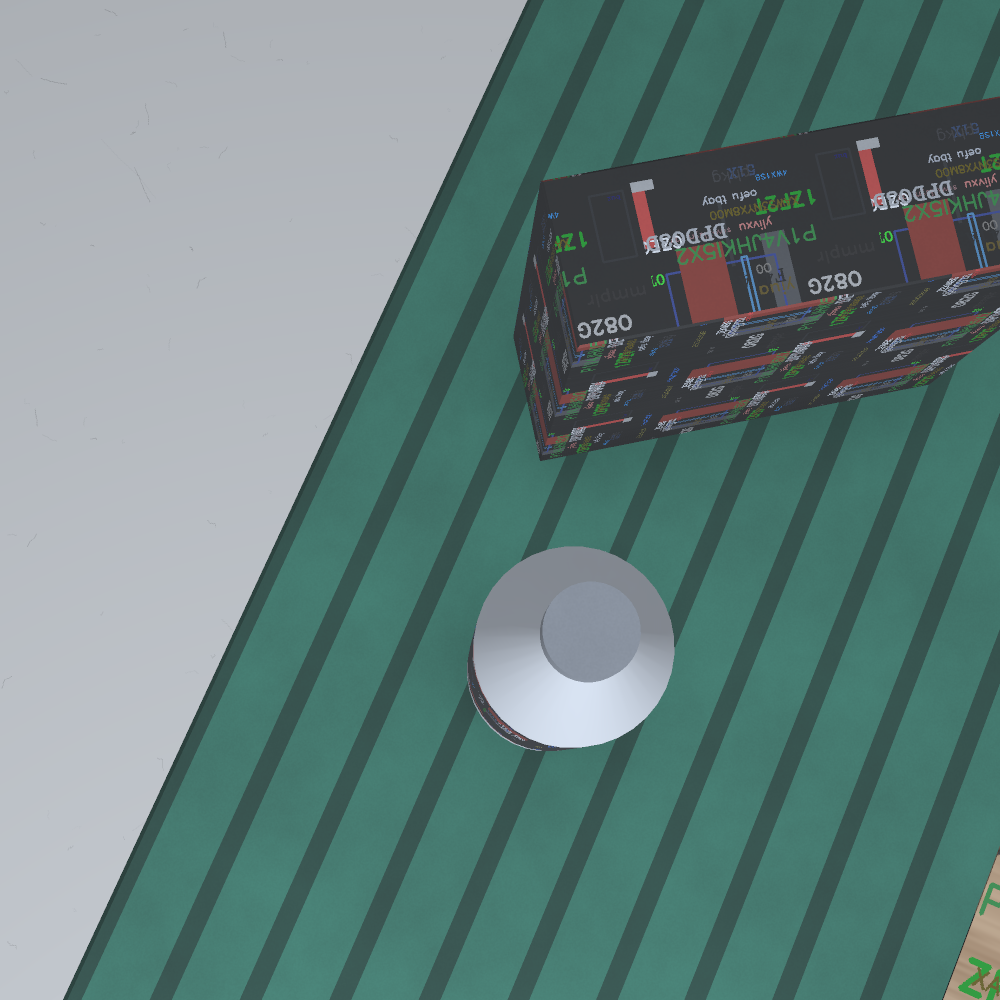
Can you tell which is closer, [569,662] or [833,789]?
[569,662]

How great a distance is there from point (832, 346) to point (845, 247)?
75 millimetres

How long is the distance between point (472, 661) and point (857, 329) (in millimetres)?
181

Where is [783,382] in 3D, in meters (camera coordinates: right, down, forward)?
(0.113, -0.047, 0.638)

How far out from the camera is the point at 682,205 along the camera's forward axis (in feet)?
1.708

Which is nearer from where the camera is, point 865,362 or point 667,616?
point 667,616

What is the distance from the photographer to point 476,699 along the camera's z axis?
2.091 ft

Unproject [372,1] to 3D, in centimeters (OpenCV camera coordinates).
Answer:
(-11.1, -43.3, 139.3)

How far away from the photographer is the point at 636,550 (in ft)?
2.286

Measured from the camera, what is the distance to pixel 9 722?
1.280 m

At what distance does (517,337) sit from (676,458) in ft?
0.288

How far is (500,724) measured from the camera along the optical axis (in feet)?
1.957

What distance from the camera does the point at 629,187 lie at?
1.709 feet

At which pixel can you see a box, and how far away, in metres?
(760, 277), 0.518 metres

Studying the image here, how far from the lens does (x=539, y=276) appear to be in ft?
1.881

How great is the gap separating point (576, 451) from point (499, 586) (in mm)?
161

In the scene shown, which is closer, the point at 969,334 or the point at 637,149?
the point at 969,334

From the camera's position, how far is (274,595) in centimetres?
68.7
